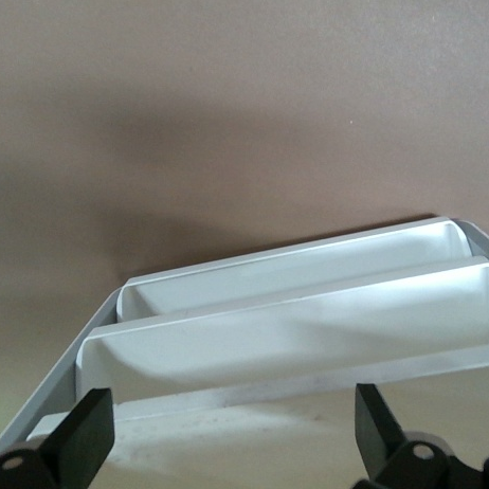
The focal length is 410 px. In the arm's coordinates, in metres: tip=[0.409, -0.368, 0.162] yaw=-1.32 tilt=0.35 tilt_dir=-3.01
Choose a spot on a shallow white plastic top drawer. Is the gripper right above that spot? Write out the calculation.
Shallow white plastic top drawer: at (344, 399)
Where the gripper would land: (257, 227)
Gap right in the picture ≈ 0.045 m
Gap up in the picture ≈ -0.013 m
Picture right, in the arm's axes = (cos(yaw), sin(yaw)) = (cos(-1.32), sin(-1.32)) = (0.248, -0.969)
Picture up, in the arm's axes = (-sin(yaw), cos(yaw)) = (0.969, 0.248)
Move = gap right * picture right + gap up * picture up = 0.045 * (0.248, -0.969) + (-0.013) * (0.969, 0.248) = (-0.001, -0.047) m
Target = tip + move = (0.409, -0.368) + (-0.001, -0.047) = (0.408, -0.415) m
Distance to move = sqrt((-0.001)^2 + (-0.047)^2) = 0.047 m
Lined up (within 0.02 m)? 0.047 >= 0.02, so no
